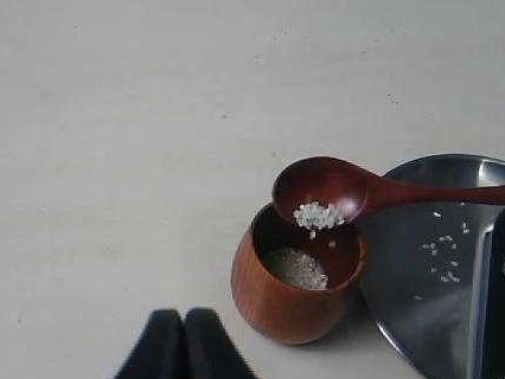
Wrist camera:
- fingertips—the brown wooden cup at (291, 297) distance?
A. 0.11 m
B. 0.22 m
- B.
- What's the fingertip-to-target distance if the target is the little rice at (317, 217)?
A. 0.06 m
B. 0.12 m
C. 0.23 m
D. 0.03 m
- C.
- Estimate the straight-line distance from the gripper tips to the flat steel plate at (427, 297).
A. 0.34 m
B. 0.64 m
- A.
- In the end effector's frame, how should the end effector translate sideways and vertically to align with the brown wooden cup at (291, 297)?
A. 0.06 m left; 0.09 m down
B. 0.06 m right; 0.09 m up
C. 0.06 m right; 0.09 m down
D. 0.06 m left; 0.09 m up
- C.
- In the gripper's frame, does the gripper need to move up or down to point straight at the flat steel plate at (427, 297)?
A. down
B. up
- A.
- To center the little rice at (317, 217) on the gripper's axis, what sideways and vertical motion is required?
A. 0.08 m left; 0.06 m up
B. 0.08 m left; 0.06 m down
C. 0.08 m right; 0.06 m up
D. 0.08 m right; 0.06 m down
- D.
